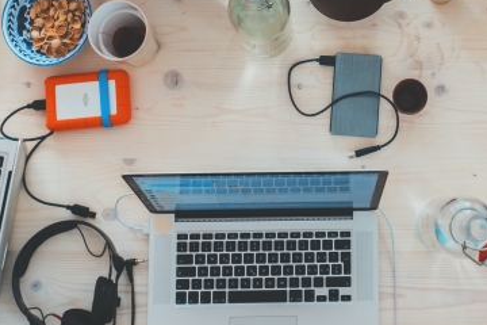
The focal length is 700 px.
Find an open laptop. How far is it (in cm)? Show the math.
Location: (261, 274)
Edge pixels: (150, 271), (375, 276)
Apparent span = √((375 - 150)² + (276 - 271)²) = 225 px
Real span ≈ 34.1 cm
Depth = focal length · real span / apparent span = 700 · 34.1 / 225 = 106.1 cm
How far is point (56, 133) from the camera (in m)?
1.115
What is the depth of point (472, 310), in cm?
108.0
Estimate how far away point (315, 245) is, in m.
1.062
